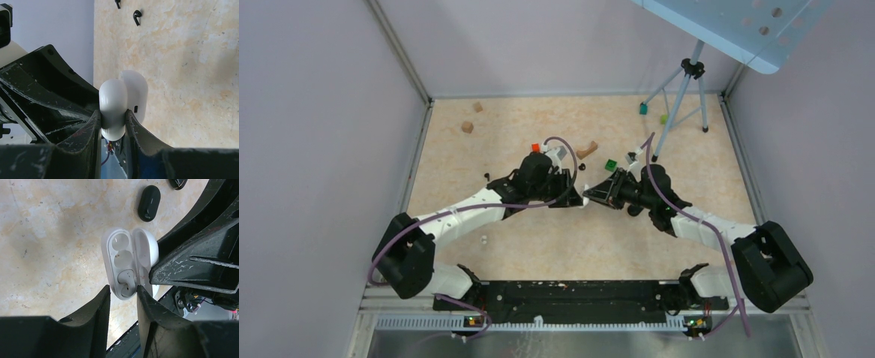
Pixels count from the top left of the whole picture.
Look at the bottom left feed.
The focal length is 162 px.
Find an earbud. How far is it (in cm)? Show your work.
Position in the image: (126, 281)
Edges: (124, 270), (130, 296)
Apparent size = √((130 − 124)² + (296 − 270)²) = 27 px
Physical size ≈ 2.5 cm
Distance = focal length × physical size ÷ apparent size = 162 × 2.5 ÷ 27 = 15.0 cm
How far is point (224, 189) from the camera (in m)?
0.144
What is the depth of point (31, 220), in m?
0.198
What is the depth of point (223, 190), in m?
0.144
